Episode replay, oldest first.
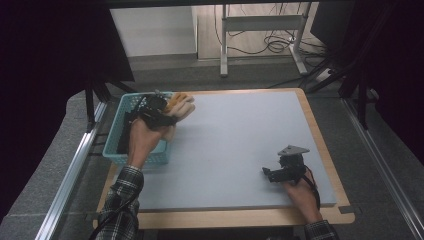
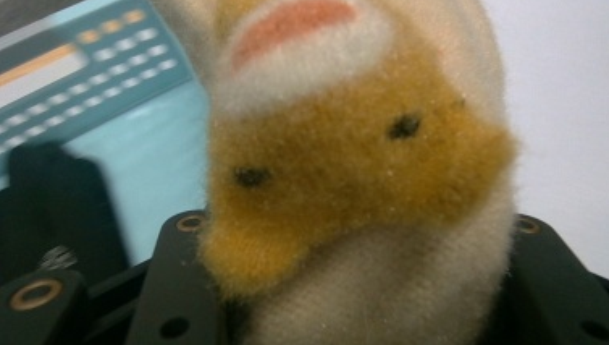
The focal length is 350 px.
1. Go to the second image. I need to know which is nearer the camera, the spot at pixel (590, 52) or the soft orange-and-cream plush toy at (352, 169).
soft orange-and-cream plush toy at (352, 169)
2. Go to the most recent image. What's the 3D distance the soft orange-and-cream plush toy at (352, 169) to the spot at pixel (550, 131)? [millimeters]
268
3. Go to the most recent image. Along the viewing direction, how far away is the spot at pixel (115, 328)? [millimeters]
68
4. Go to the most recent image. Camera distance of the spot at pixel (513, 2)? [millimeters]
296
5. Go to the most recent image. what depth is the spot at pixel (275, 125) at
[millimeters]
55
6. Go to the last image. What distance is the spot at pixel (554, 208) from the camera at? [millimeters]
237
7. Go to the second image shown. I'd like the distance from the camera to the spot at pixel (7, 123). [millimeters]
246
